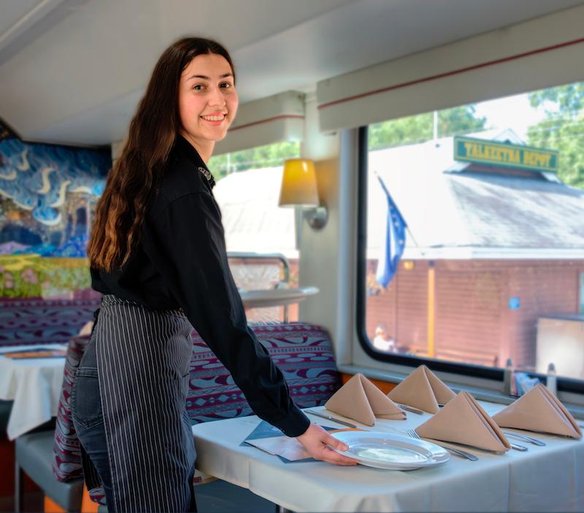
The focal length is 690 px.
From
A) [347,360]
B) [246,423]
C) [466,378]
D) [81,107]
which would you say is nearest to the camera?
[246,423]

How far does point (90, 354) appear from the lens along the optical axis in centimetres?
167

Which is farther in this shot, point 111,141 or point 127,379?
point 111,141

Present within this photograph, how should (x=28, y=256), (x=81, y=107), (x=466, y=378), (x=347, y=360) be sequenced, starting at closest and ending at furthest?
(x=466, y=378) → (x=347, y=360) → (x=81, y=107) → (x=28, y=256)

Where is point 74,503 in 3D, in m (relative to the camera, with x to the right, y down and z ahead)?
(-0.93, 1.06, 2.98)

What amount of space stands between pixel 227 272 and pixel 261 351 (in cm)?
19

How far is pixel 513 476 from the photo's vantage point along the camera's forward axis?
166 centimetres

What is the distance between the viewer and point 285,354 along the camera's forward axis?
10.4 feet

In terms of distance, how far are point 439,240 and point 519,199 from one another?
462mm

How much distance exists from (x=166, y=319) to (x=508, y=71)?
5.79 ft

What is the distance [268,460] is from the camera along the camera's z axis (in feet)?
5.31

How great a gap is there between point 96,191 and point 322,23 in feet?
11.3

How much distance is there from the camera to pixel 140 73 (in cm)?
358

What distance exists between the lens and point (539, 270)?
9.66 feet

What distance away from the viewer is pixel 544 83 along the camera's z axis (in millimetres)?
2562

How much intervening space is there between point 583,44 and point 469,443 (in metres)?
1.49

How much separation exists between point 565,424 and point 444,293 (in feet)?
4.92

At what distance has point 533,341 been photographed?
2.90 metres

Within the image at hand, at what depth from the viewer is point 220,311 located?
1.49 m

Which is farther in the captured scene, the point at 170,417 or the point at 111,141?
the point at 111,141

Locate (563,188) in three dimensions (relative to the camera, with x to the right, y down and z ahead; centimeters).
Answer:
(110, -27, 281)

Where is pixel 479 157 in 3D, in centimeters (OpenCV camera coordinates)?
(86, -45, 318)

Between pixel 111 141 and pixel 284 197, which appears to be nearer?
pixel 284 197
